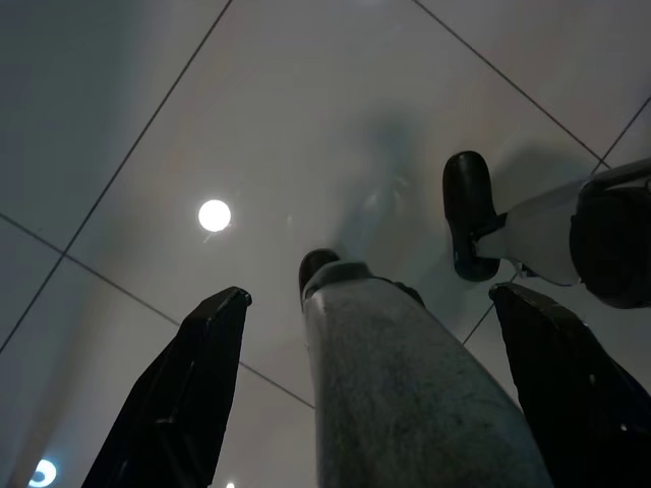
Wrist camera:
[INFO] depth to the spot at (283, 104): 0.607 m
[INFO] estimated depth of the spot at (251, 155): 0.614 m
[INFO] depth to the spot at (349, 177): 0.628 m
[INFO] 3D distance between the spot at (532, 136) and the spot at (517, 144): 0.027 m
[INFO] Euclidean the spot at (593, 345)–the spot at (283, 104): 0.586 m
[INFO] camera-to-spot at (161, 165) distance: 0.609 m
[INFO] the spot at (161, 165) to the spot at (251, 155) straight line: 0.135 m
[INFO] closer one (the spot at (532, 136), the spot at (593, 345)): The spot at (593, 345)
